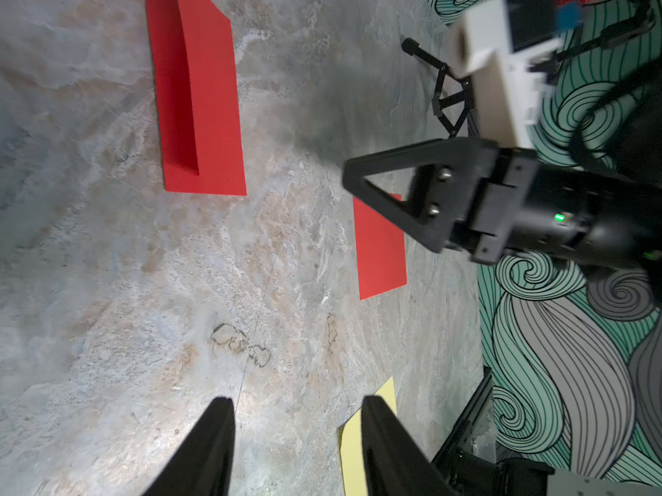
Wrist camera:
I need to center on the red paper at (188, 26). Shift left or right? left
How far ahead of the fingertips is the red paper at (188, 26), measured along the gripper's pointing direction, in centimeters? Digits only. 17.0
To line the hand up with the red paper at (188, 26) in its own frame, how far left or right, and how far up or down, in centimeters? 7.4 to the left, 13.1 up
